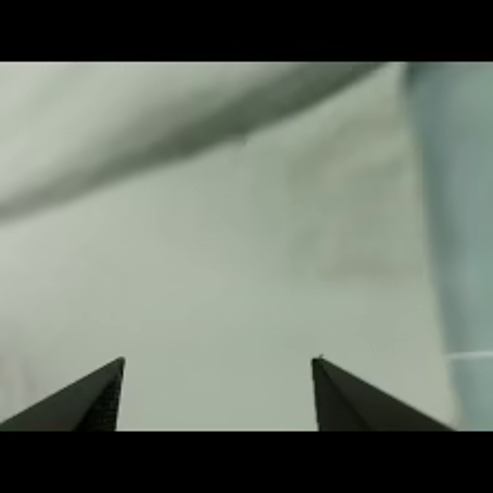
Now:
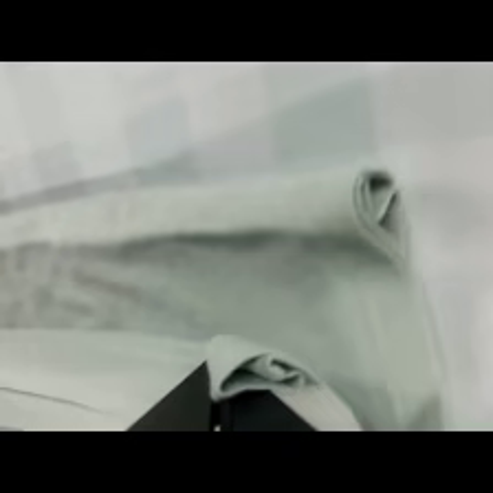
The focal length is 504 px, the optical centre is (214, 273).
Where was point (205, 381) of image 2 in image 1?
on the gripper
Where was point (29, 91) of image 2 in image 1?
out of view
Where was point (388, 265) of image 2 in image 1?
out of view
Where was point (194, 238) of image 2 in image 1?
out of view
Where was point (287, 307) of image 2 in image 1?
out of view
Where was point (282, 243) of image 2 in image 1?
out of view
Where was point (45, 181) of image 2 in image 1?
out of view
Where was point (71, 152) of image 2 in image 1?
out of view
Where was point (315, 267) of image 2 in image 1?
out of view
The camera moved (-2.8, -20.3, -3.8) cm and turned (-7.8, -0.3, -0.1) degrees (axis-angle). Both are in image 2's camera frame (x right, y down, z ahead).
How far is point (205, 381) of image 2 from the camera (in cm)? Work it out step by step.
In image 1: it moves with the camera, so can't triangulate
Estimated depth ≈ 16.7 cm
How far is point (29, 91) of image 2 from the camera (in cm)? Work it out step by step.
In image 1: out of view, so can't triangulate
Estimated depth ≈ 28.3 cm
